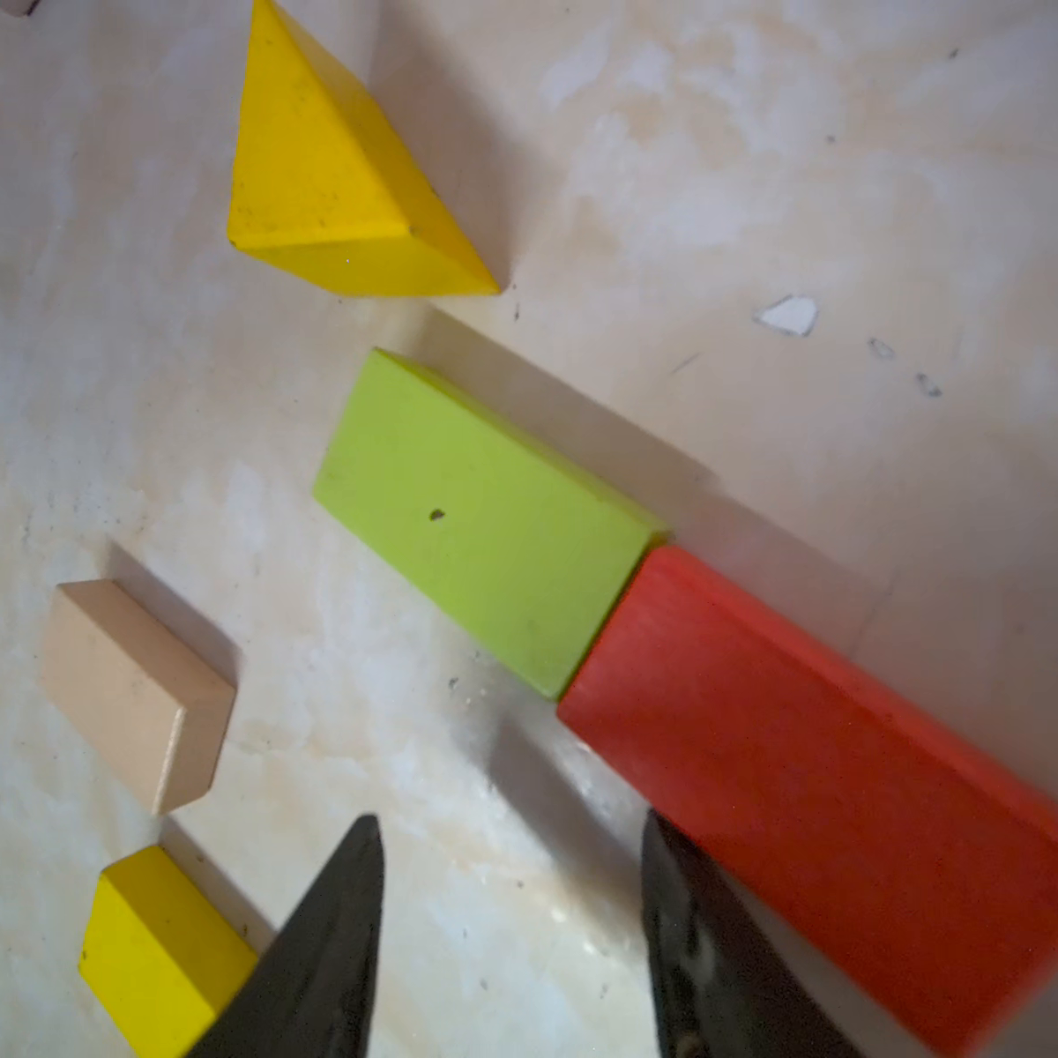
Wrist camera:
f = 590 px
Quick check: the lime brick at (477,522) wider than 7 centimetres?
no
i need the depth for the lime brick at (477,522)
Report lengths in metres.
~0.10 metres
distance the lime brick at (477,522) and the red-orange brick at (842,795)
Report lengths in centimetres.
~6 centimetres
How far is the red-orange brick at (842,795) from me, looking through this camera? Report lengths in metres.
~0.07 metres
